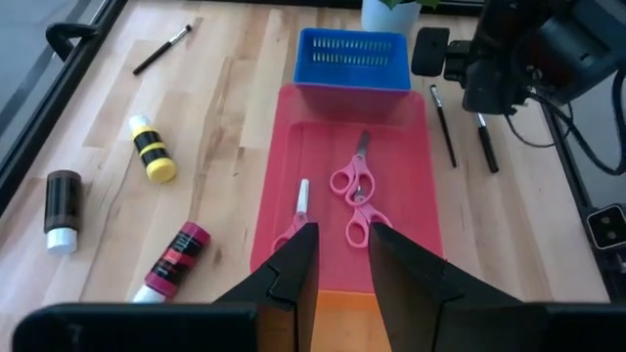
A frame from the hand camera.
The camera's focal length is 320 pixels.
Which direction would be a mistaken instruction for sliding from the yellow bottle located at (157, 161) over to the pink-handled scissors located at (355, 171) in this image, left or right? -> Left
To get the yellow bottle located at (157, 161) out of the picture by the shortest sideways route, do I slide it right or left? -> Left
